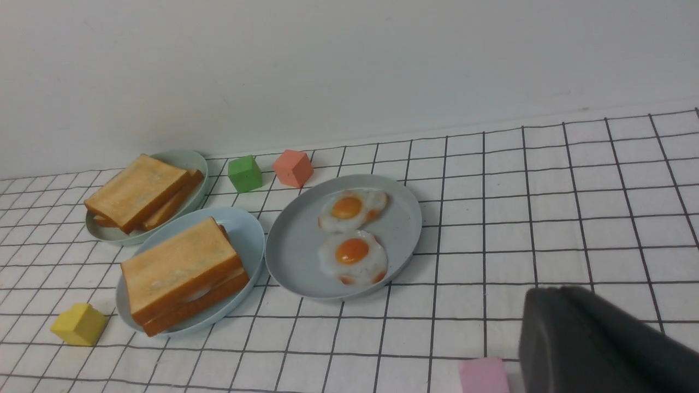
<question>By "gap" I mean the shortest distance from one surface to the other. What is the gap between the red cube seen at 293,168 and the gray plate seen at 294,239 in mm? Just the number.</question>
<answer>38</answer>
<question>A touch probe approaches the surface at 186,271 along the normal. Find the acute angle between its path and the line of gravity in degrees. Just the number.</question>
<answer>12</answer>
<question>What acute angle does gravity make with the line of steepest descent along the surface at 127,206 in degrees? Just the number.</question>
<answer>90</answer>
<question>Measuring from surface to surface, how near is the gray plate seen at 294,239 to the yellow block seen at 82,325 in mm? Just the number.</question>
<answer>202</answer>
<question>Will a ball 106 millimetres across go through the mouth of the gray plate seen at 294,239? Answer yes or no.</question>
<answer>Yes.</answer>
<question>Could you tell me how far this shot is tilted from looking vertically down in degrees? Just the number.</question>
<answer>48</answer>
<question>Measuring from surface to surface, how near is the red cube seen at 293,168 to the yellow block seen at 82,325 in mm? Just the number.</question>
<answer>267</answer>
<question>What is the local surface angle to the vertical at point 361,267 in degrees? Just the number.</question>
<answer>88</answer>
